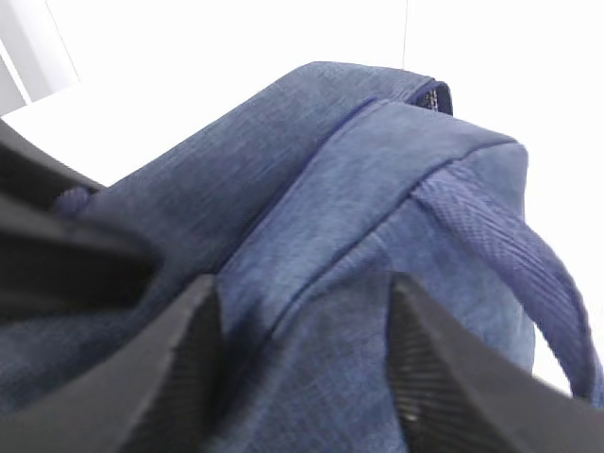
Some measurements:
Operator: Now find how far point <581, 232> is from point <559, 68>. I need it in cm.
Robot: Roughly 14.4 centimeters in a straight line.
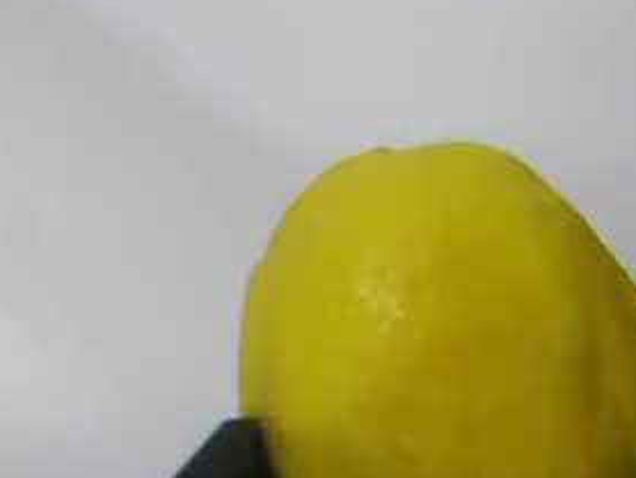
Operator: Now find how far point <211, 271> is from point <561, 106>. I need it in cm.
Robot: Roughly 9.4 centimeters in a straight line.
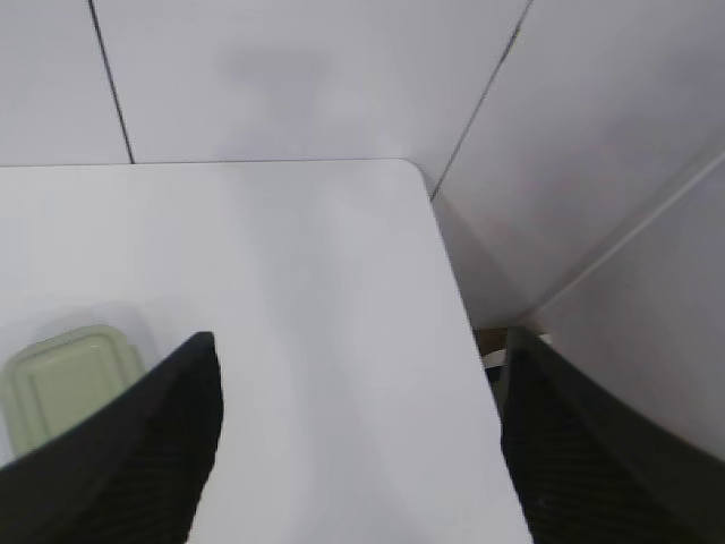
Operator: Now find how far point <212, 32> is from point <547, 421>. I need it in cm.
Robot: Roughly 50.2 centimeters in a straight line.
